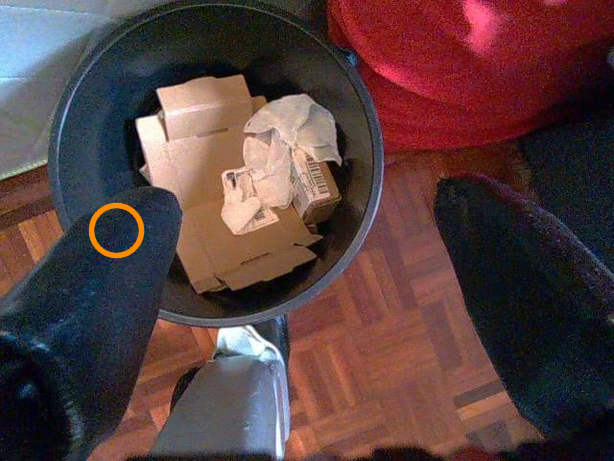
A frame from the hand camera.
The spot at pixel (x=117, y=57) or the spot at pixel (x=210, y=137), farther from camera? the spot at pixel (x=210, y=137)
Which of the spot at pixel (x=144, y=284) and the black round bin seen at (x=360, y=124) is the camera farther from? the black round bin seen at (x=360, y=124)
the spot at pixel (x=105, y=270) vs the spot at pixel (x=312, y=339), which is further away the spot at pixel (x=312, y=339)
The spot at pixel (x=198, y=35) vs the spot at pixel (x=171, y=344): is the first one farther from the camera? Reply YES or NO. NO
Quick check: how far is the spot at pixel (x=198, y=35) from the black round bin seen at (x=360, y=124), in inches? 7.3 inches
